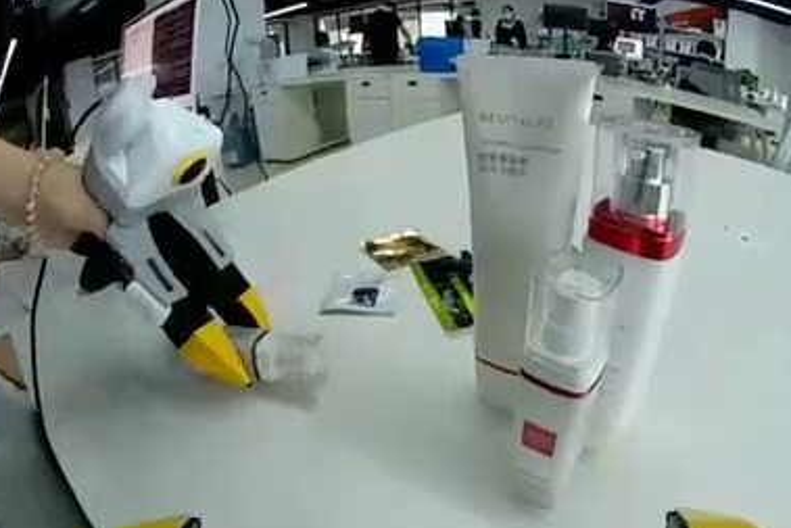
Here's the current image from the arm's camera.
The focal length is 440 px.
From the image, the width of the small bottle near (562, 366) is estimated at 28 mm.
